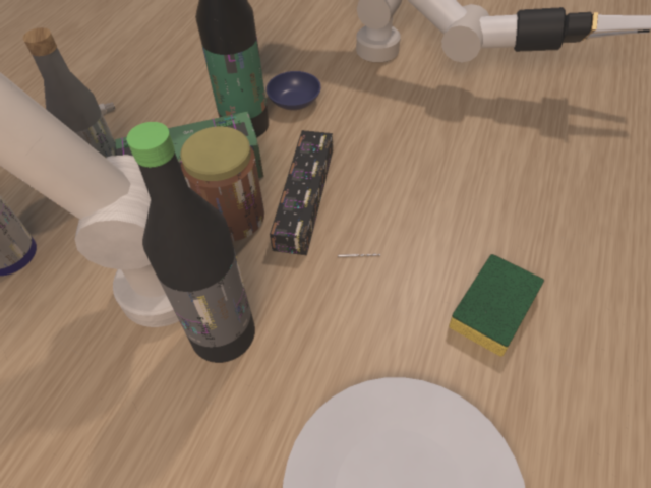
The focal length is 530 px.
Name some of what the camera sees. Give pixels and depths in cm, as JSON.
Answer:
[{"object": "box", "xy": [302, 193], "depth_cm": 70.6}, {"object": "bottle", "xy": [191, 252], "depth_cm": 44.9}, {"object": "jar", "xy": [225, 177], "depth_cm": 61.4}]

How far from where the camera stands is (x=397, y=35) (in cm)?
92.9

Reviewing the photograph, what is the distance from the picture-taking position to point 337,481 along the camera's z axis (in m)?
0.52

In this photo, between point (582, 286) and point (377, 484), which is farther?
point (582, 286)

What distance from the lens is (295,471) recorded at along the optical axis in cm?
50.9

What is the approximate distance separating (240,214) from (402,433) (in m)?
0.32

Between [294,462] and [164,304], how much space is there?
23.0 centimetres

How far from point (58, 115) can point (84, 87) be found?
47mm

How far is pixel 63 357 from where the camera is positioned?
61.1cm

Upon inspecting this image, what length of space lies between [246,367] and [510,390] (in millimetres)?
288

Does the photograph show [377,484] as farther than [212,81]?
No

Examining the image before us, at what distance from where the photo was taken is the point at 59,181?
0.46 meters

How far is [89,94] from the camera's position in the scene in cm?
66.7

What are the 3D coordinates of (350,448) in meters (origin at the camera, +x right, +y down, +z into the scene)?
(0.025, 0.206, 0.537)

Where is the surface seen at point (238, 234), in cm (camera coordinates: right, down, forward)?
(-11.3, -1.3, 69.1)

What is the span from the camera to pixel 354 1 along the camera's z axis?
106.7 cm

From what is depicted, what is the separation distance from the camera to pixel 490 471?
1.678 ft

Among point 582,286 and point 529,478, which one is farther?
point 582,286
